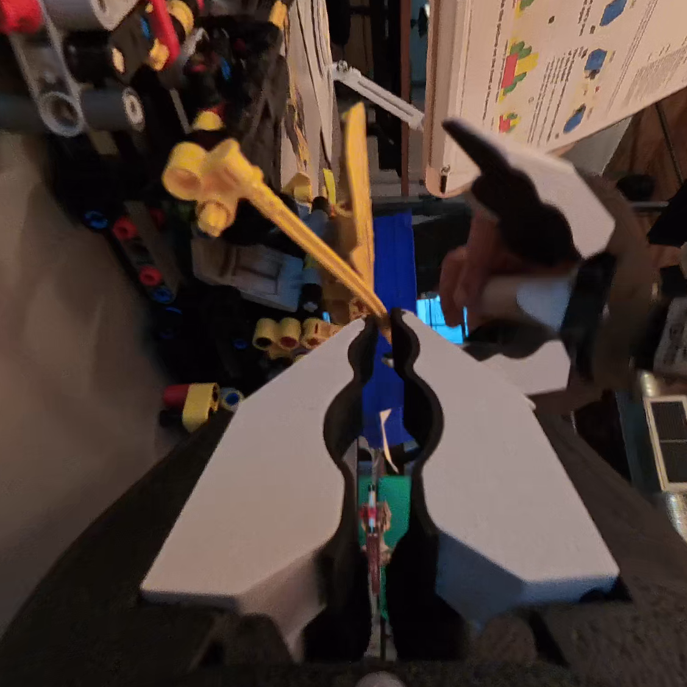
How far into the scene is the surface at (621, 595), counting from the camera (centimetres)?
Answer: 5.9 centimetres
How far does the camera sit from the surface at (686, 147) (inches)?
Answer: 166.1 inches
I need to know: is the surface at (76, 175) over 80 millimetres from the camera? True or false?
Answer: True
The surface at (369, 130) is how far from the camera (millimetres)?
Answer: 2293 millimetres
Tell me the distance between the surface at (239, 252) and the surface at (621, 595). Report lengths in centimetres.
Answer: 12.8 centimetres
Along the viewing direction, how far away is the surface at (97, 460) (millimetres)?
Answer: 128 millimetres
